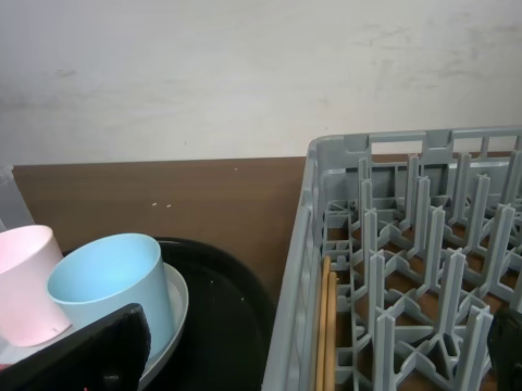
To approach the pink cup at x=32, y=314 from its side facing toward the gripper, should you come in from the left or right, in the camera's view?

right

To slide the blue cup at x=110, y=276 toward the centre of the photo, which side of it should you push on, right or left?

left

